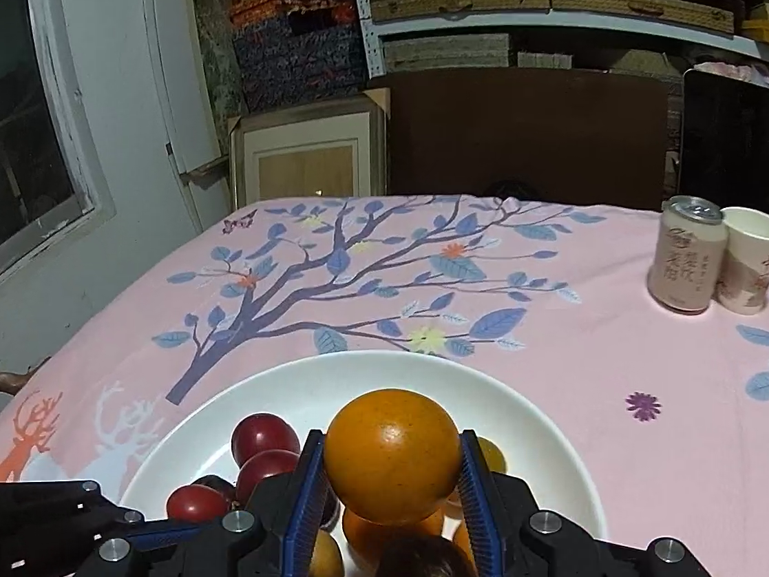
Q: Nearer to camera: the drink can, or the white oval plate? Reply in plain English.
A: Between the drink can and the white oval plate, the one closer to the camera is the white oval plate.
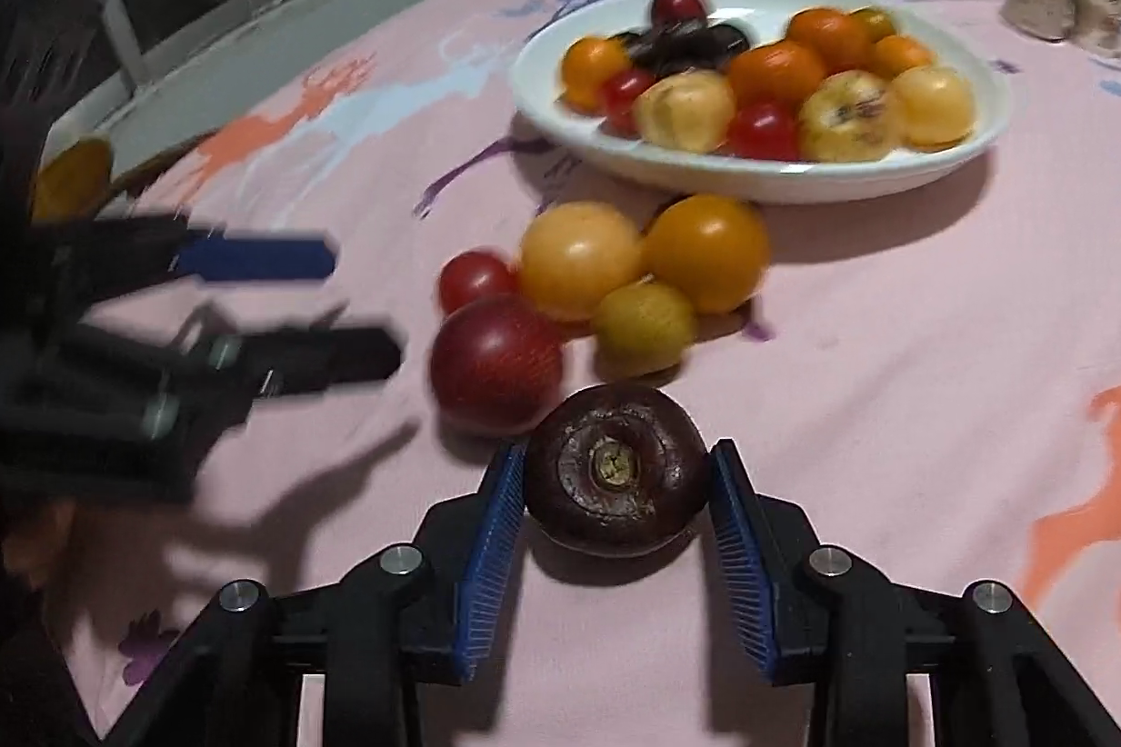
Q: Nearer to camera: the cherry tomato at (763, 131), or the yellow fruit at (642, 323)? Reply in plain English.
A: Between the cherry tomato at (763, 131) and the yellow fruit at (642, 323), the one closer to the camera is the yellow fruit.
